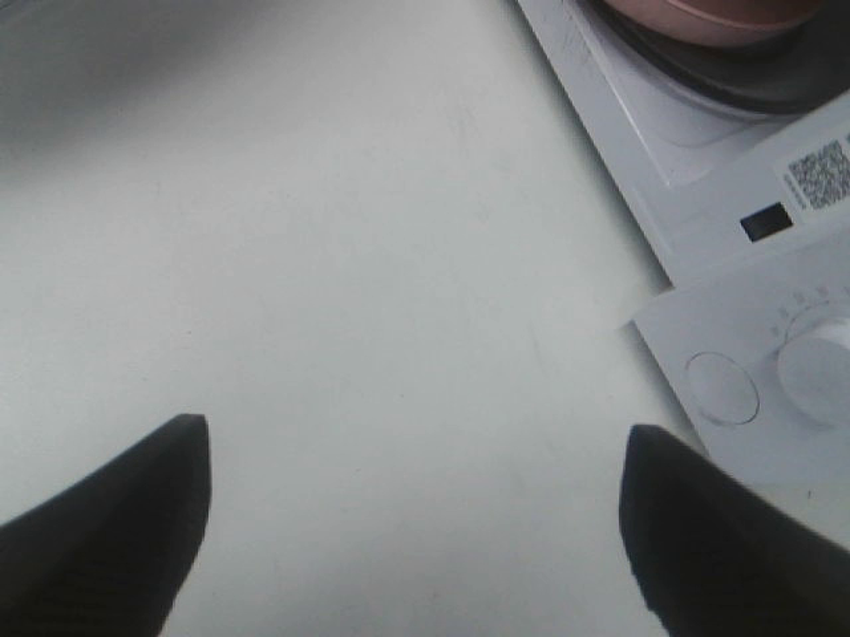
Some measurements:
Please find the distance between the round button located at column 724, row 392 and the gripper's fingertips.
0.222 m

